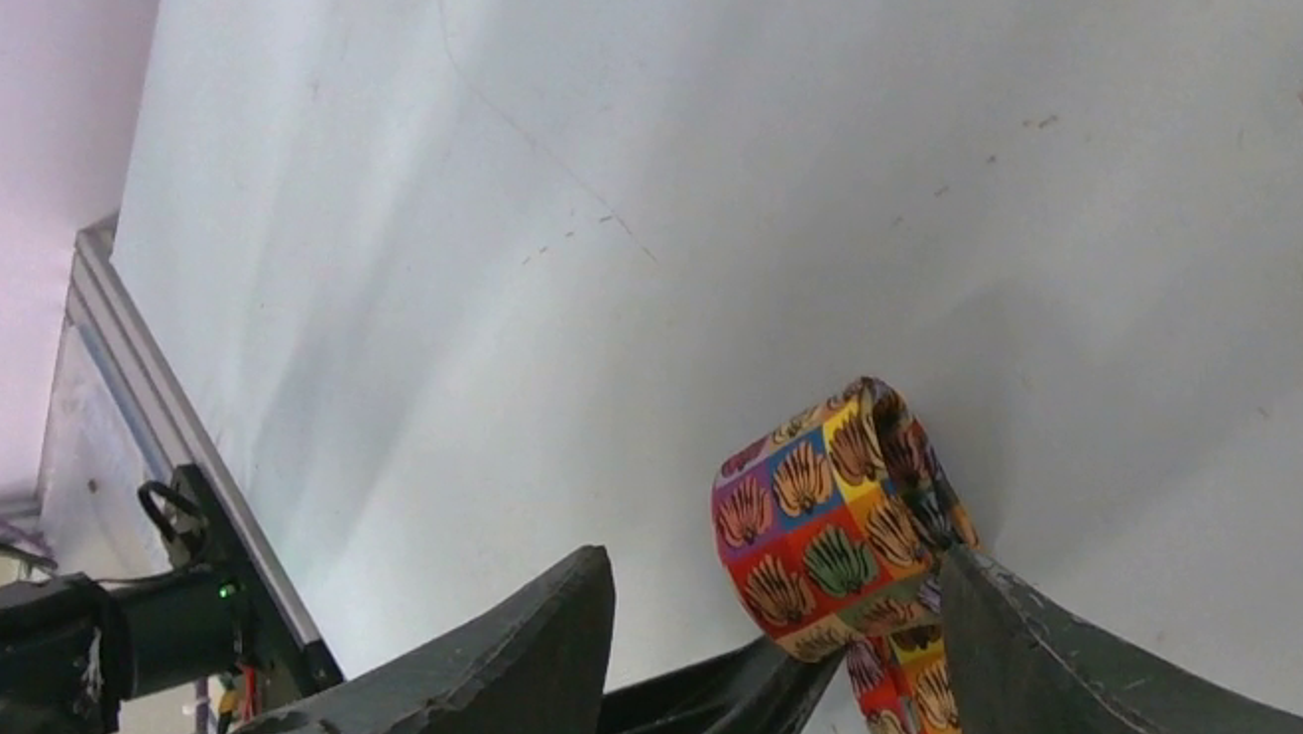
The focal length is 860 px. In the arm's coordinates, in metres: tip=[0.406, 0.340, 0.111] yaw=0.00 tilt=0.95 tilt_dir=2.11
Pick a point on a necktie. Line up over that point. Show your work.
Necktie: pixel (835, 508)
Where the gripper would land: (998, 485)
Gap right in the picture ~ -0.021 m
Gap up in the picture ~ -0.001 m
Picture right, in the arm's axes = (cos(yaw), sin(yaw)) = (cos(0.00), sin(0.00)) = (1.000, 0.000)
Picture up, in the arm's axes = (-sin(yaw), cos(yaw)) = (0.000, 1.000)
Move = gap right * picture right + gap up * picture up = -0.021 * (1.000, 0.000) + (-0.001) * (0.000, 1.000) = (-0.021, -0.001) m
New position = tip + move = (0.406, 0.340) + (-0.021, -0.001) = (0.385, 0.339) m
Distance to move = sqrt((-0.021)**2 + (-0.001)**2) = 0.021 m
Lined up before moving (within 0.02 m)? 0.021 >= 0.02, so no
